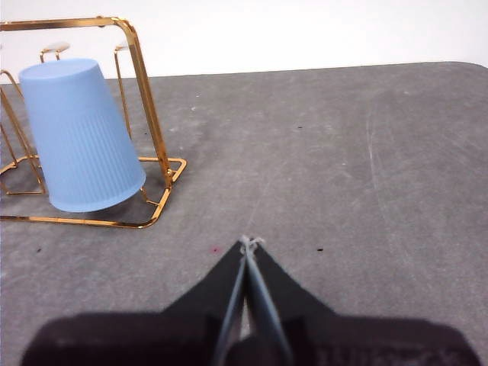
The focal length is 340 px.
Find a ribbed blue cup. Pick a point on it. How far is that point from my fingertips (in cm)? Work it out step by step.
Where the fingertips would meet: at (252, 264), depth ≈ 12.3 cm
Ribbed blue cup: at (92, 169), depth ≈ 27.2 cm
Ahead = object depth − fingertip depth = 27.2 − 12.3 = 14.9 cm
Right of the fingertips ≈ -12.5 cm
Down from the fingertips ≈ -3.9 cm
Straight-line distance = √(ahead² + right² + down²) = √(14.9² + (-12.5)² + (-3.9)²) = 19.8 cm
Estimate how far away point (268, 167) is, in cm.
40.3
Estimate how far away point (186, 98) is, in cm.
61.3
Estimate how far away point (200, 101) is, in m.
0.598
